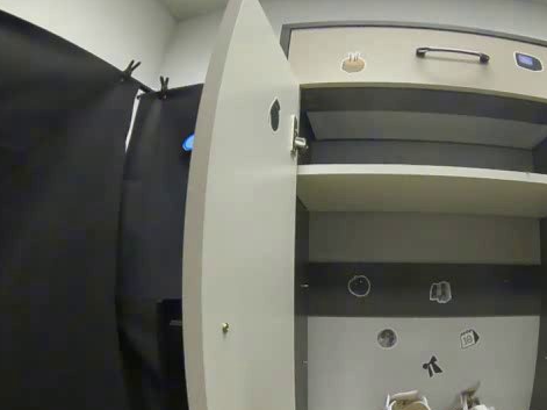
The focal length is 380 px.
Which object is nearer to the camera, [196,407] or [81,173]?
[196,407]

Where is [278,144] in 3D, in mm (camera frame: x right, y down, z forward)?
(3, -75, 403)

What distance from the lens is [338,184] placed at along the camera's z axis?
521mm

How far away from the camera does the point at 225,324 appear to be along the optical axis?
0.802ft

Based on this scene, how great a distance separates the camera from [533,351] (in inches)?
22.26

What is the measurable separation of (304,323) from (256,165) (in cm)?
43.3

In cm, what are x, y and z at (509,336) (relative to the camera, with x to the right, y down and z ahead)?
(47.0, 28.0, 58.8)

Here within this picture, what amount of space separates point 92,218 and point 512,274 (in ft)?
3.634

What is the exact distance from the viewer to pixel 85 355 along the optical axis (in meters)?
0.872

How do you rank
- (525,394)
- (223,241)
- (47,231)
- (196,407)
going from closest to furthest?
(196,407), (223,241), (525,394), (47,231)

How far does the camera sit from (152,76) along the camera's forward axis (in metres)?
1.495

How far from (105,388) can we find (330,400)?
2.264ft

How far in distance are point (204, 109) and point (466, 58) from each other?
45.4 cm

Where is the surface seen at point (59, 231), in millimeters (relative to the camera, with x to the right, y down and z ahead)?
(-597, 43, 917)

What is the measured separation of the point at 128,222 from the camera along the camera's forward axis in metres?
1.146

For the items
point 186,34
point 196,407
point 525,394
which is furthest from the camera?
point 186,34

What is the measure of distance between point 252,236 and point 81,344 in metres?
0.856

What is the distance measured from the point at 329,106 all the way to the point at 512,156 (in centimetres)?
43.2

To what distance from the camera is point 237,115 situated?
0.289 m

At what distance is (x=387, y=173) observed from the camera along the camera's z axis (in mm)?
462

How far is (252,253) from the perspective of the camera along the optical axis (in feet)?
1.027

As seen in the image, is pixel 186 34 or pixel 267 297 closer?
pixel 267 297

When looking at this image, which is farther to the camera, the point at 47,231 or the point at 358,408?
the point at 47,231
